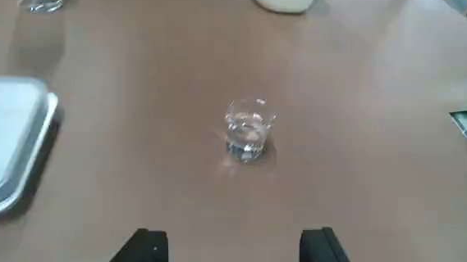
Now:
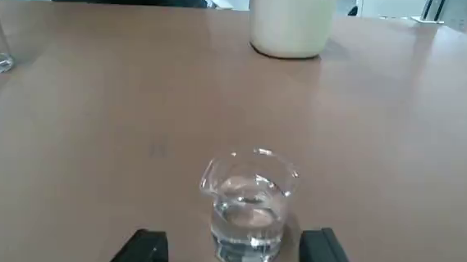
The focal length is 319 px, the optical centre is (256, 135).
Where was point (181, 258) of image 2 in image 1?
[210, 153]
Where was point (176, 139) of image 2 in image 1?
[199, 80]
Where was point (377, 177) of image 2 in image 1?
[326, 117]
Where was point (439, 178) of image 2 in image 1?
[364, 121]
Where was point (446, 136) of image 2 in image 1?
[380, 92]
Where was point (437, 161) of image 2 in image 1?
[367, 110]
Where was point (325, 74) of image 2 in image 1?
[307, 30]
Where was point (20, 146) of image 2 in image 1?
[97, 77]
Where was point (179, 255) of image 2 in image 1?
[209, 151]
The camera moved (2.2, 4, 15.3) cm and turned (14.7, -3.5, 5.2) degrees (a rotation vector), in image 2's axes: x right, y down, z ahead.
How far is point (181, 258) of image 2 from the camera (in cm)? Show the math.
Same point in image 1: (210, 153)
Lens distortion: small
With the camera's turn undone = (210, 153) rotated by (-14.7, 3.5, -5.2) degrees = (234, 241)
Parallax in x = 234 - 181 = 53 px
Pixels from centre = 234 - 256 = -22 px
Depth = (focal length * move right - pixels from centre * move ahead) / parallax = (319 * 2.2 - (-22) * 15.3) / 53 = (701.8 - (-336.6)) / 53 = 1038.4 / 53 = 19.6 cm
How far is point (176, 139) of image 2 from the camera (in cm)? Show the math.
Same point in image 1: (199, 80)
Lens distortion: small
With the camera's turn undone = (199, 80) rotated by (-14.7, 3.5, -5.2) degrees = (218, 167)
Parallax in x = 218 - 176 = 42 px
Pixels from centre = 218 - 256 = -38 px
Depth = (focal length * move right - pixels from centre * move ahead) / parallax = (319 * 2.2 - (-38) * 15.3) / 42 = (701.8 - (-581.4)) / 42 = 1283.2 / 42 = 30.6 cm
